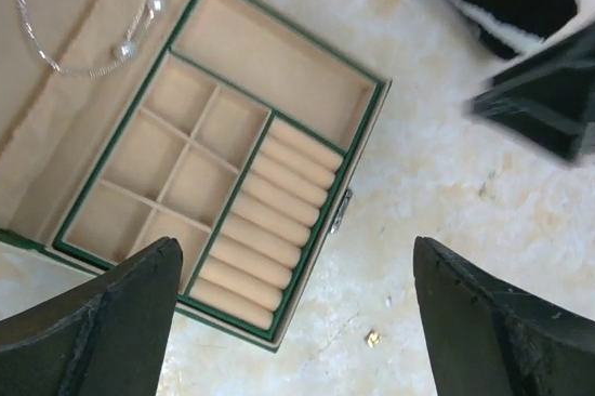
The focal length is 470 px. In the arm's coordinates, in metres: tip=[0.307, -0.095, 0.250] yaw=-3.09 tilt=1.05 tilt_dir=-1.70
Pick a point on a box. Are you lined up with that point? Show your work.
Box: pixel (197, 147)
Going straight down, the gripper lands at: (215, 255)
Gap right in the image: about -0.015 m
Gap up in the image: about 0.072 m
Image right, in the arm's axes = (cos(yaw), sin(yaw)) = (cos(-3.09), sin(-3.09)) = (-0.999, -0.052)
Image up, in the arm's axes = (-sin(yaw), cos(yaw)) = (0.052, -0.999)
Move = gap right * image right + gap up * image up = -0.015 * (-0.999, -0.052) + 0.072 * (0.052, -0.999) = (0.019, -0.071) m
Goal = tip + move = (0.307, -0.095) + (0.019, -0.071) = (0.326, -0.166) m
Length of the move = sqrt(0.019^2 + (-0.071)^2) = 0.073 m
Lined up (within 0.02 m)? 0.073 >= 0.02, so no
